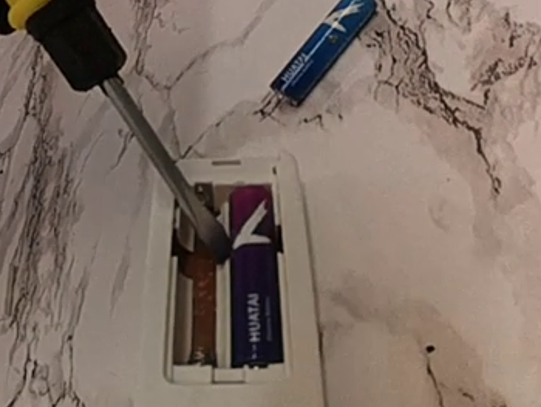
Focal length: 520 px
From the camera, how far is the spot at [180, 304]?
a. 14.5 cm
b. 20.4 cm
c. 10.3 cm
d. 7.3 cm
c
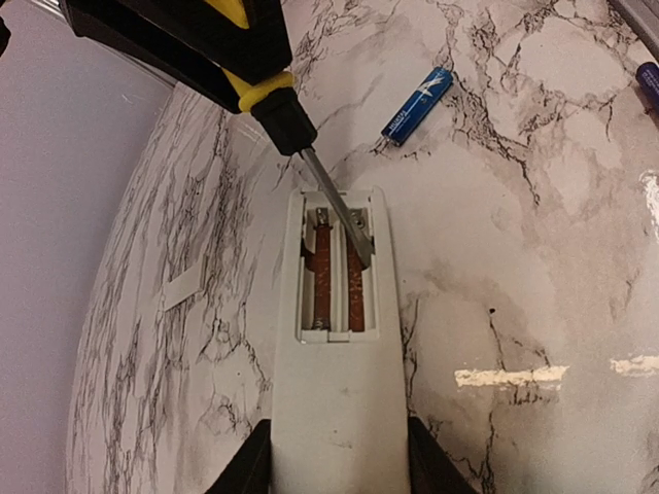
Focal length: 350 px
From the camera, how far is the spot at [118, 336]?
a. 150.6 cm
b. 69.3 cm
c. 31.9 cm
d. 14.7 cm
c
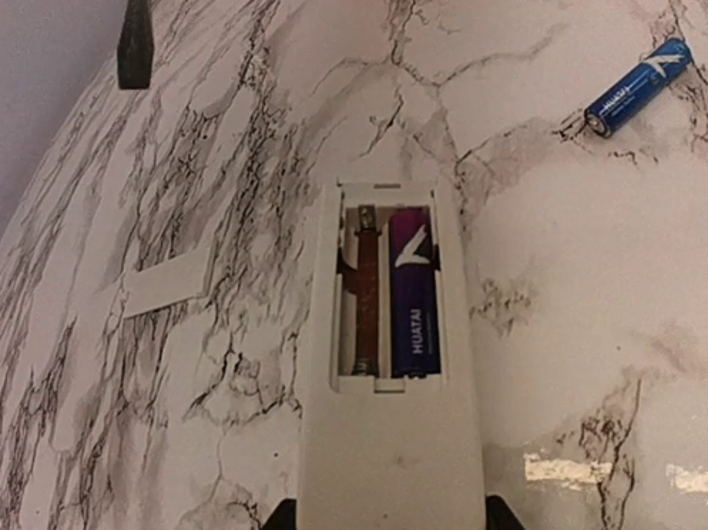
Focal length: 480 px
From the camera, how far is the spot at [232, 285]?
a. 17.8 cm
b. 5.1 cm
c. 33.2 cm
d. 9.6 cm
a
